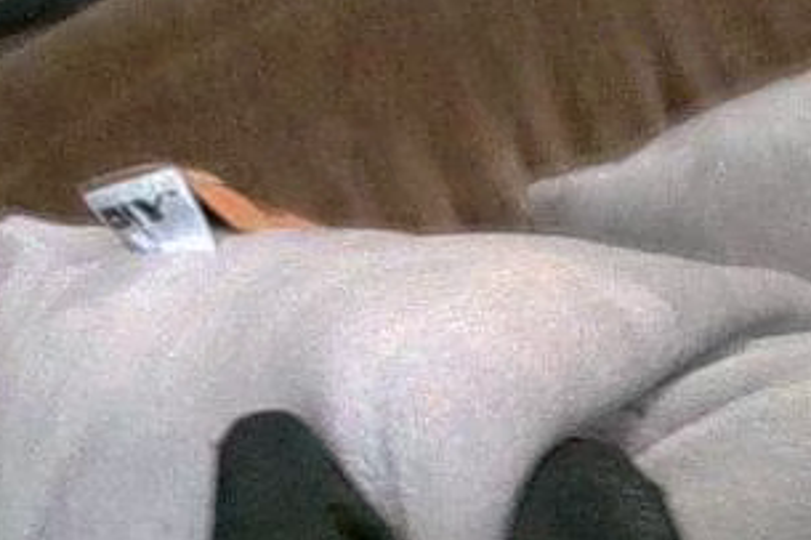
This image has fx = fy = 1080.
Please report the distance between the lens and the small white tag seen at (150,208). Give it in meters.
0.194
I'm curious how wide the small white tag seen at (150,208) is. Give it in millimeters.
14
